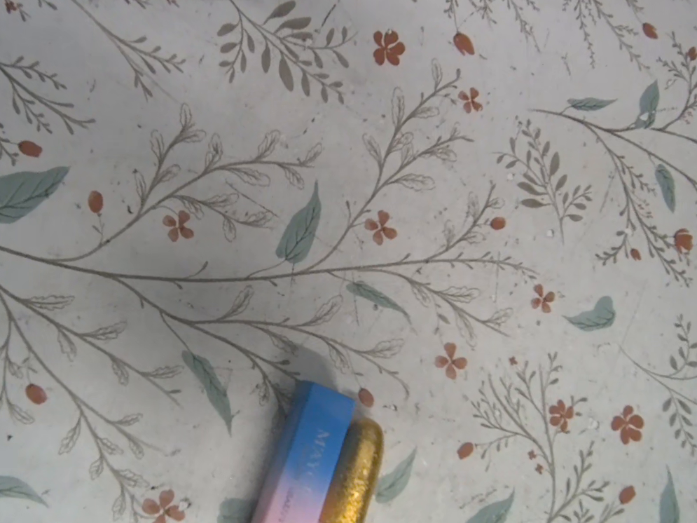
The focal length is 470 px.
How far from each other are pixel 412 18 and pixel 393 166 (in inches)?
2.73

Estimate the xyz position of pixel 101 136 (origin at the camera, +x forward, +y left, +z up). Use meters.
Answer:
(0.179, 0.099, 0.047)

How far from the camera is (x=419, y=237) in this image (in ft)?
0.724

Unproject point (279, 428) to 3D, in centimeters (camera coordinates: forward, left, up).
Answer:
(18.3, 2.9, -6.3)

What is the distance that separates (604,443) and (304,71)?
0.208 m

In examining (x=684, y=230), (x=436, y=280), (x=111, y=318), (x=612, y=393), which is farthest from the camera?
(x=684, y=230)

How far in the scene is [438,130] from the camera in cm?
23.5

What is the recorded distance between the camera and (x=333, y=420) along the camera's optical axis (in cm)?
17.2

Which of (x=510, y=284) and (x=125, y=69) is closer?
(x=125, y=69)

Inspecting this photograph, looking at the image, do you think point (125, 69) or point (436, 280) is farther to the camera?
point (436, 280)

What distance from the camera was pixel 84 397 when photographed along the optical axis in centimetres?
15.8

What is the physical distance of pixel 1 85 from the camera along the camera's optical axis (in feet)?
0.551

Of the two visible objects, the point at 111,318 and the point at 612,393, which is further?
the point at 612,393

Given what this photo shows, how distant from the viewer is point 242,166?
19.7 cm

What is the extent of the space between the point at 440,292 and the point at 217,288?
9.8 cm

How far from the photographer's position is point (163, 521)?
0.160m

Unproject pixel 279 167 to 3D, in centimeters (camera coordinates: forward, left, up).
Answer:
(20.3, 3.1, 3.7)

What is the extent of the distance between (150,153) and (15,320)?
3.14 inches

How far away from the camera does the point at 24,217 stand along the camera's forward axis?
0.162m

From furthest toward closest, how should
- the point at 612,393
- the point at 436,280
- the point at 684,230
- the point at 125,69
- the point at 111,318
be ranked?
the point at 684,230 → the point at 612,393 → the point at 436,280 → the point at 125,69 → the point at 111,318

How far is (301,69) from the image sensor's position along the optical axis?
0.707 feet

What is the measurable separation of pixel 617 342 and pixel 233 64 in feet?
0.698
